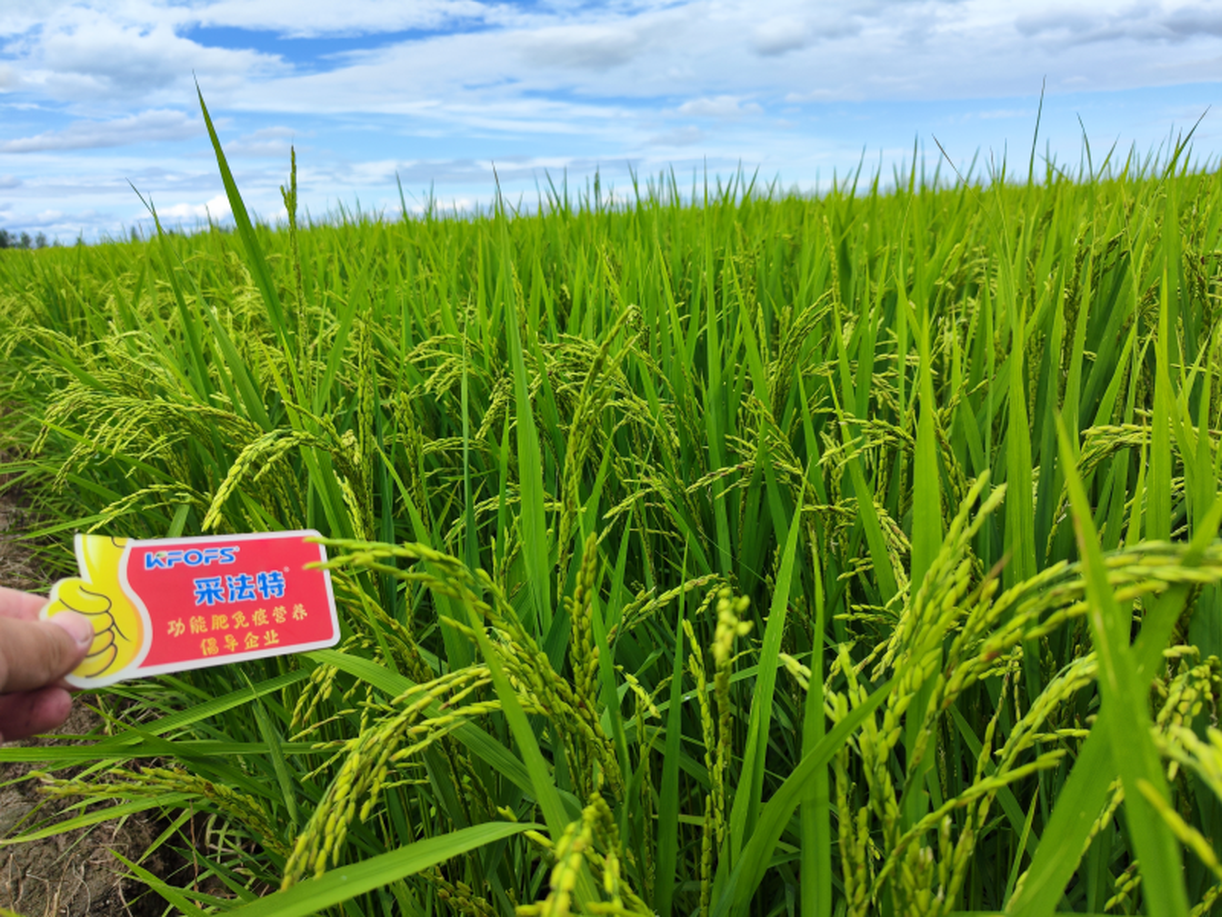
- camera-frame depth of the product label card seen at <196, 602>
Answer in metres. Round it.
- Somewhere near 0.28 metres.
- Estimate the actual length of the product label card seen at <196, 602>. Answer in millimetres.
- 92 millimetres, roughly.
